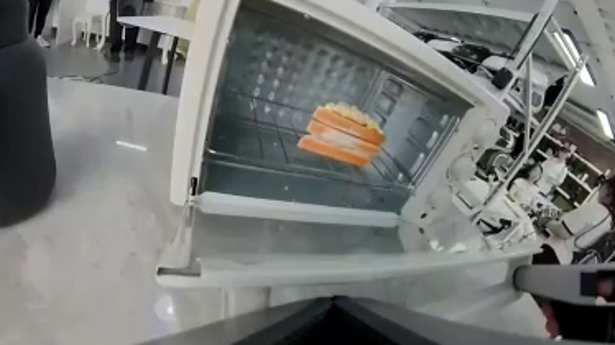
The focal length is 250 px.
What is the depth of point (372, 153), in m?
0.36
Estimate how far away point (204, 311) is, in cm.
19.1
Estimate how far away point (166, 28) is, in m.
1.13
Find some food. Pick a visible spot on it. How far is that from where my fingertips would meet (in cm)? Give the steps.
Where the fingertips would meet: pixel (346, 290), depth ≈ 11.0 cm
Food: pixel (344, 132), depth ≈ 32.6 cm
Ahead = object depth - fingertip depth = 32.6 - 11.0 = 21.6 cm
Right of the fingertips ≈ 1.2 cm
Down from the fingertips ≈ -11.4 cm
Straight-line distance = √(ahead² + right² + down²) = √(21.6² + 1.2² + (-11.4)²) = 24.5 cm
